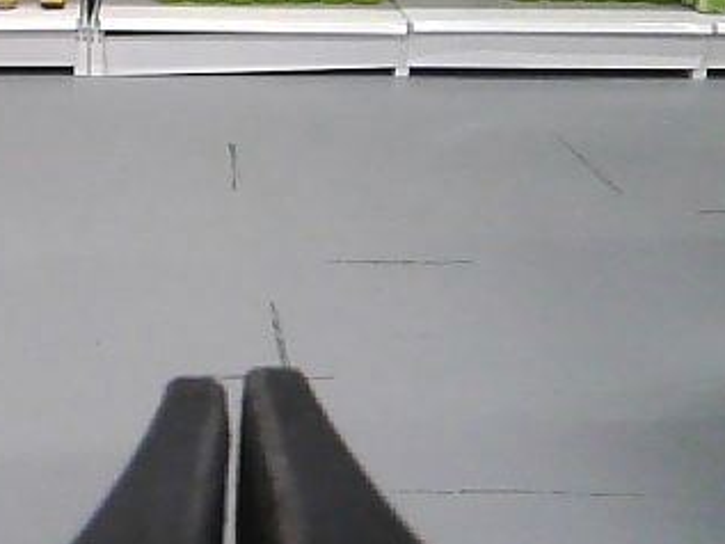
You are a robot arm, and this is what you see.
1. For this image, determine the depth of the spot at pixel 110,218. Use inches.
It's 89.2 in away.
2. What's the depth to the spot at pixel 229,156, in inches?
It's 102.6 in away.
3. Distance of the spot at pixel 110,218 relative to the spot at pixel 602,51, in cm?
Roughly 167.7 cm.
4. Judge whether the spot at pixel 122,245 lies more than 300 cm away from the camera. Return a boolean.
False
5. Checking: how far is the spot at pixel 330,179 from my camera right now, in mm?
It's roughly 2526 mm from the lens.
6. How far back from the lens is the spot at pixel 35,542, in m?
1.420 m or so.
